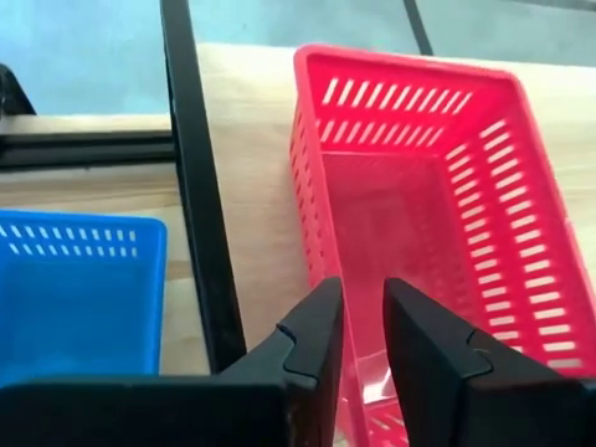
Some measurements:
Given 10 cm, is the spot at (286, 91) nearer the camera than that? Yes or no? no
Given 7 cm, is the spot at (525, 198) nearer the camera than that? Yes or no? no
Given 300 cm, is the spot at (85, 67) nearer the camera than that? Yes or no? yes
Given 200 cm, is the spot at (365, 41) nearer the camera than that? Yes or no? yes
